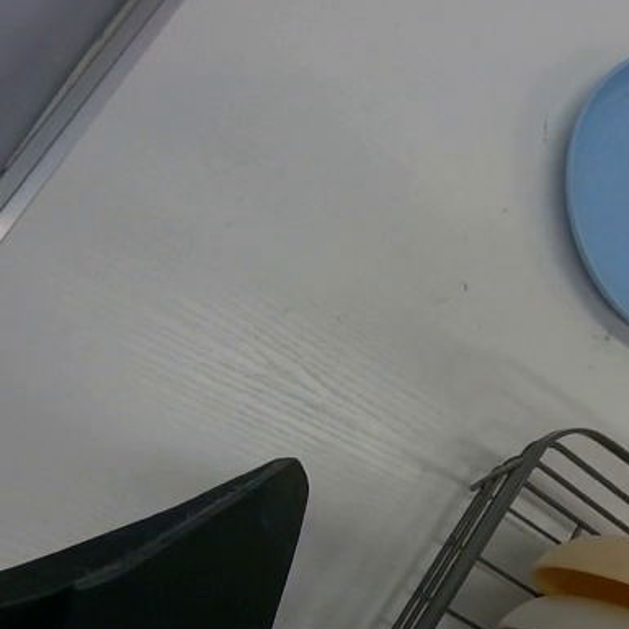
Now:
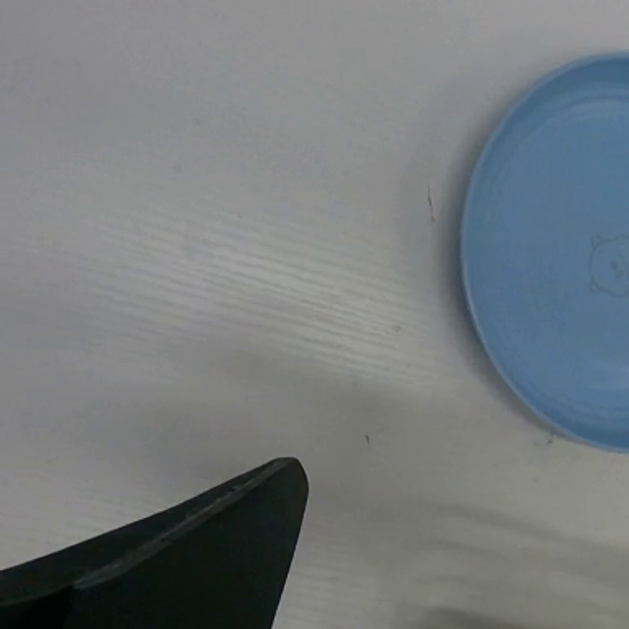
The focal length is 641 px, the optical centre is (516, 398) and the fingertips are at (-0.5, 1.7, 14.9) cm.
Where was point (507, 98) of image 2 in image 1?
[608, 72]
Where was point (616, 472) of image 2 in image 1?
out of view
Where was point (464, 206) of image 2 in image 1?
[573, 132]
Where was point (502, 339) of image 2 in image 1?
[587, 239]
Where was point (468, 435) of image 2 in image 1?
[544, 311]
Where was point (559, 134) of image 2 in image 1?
out of view
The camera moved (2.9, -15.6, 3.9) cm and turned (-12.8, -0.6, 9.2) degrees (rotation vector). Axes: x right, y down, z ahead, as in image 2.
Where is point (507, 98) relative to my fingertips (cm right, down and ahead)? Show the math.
In image 1: (608, 72)
Lens distortion: small
Corrected for the turn = (608, 72) rotated by (12.8, 0.6, -9.2) degrees = (556, -149)
Disparity in y = -149 - 98 = -247 px
Pixels from centre = -149 - 398 = -547 px
Depth = (focal length * move down - pixels from centre * move ahead) / disparity = (641 * (-15.6) - (-547) * 3.9) / (-247) = (-9999.6 - (-2133.3)) / (-247) = -7866.3 / (-247) = 31.8 cm
Right of the camera ≈ -0.4 cm
Down from the camera ≈ -15.1 cm
Offset = (right, down, depth) - fingertips = (-0.4, -15.1, 31.8) - (-0.5, 1.7, 14.9) = (0.1, -16.8, 16.9) cm
Would closing now pinch that exact spot? no
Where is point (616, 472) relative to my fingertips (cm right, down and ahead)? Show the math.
In image 1: out of view, so can't triangulate
Depth ≈ 35.8 cm
Right of the camera = (x - centre x) * depth / focal length = (616 - 516) * 35.8 / 641 = 5.6 cm
Down from the camera = (y - centre y) * depth / focal length = (472 - 398) * 35.8 / 641 = 4.1 cm
Offset = (right, down, depth) - fingertips = (5.6, 4.1, 35.8) - (-0.5, 1.7, 14.9) = (6.1, 2.4, 20.9) cm
Would closing now pinch that exact spot? no
